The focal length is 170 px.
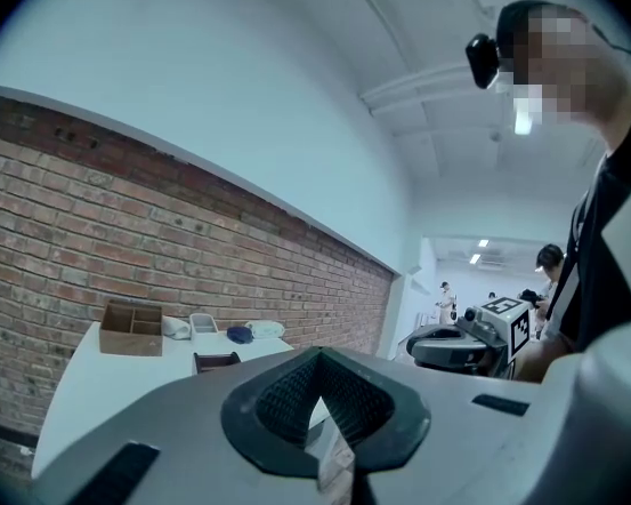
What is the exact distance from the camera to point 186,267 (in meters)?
0.594

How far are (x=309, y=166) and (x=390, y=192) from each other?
1260 mm

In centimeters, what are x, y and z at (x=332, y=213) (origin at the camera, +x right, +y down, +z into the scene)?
(10.4, -24.2, 104.3)

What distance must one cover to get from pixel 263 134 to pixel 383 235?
4.596 feet

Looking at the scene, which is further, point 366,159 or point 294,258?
point 366,159

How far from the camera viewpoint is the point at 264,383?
0.064 metres

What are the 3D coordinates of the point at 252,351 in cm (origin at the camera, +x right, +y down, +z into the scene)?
(-24.9, 38.8, 59.3)

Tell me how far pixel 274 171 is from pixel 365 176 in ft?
2.949

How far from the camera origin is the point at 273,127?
2.293ft

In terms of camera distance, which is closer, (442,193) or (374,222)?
(374,222)

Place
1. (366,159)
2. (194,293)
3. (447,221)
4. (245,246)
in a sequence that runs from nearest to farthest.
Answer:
(194,293)
(245,246)
(366,159)
(447,221)

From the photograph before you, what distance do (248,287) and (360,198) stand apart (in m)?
1.015

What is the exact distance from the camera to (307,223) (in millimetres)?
1075

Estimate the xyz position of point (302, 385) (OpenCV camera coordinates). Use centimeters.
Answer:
(-0.7, 7.5, 8.1)

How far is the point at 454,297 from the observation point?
3872mm

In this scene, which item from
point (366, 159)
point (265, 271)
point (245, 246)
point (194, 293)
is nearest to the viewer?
point (194, 293)

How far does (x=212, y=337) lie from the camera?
53.0 centimetres

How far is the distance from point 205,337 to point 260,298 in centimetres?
36.2

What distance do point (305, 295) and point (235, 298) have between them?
0.465 m

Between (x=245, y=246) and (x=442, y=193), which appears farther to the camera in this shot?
(x=442, y=193)

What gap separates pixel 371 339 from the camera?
6.539 ft

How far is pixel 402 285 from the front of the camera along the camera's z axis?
2290 mm

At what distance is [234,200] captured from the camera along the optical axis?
73.1 cm
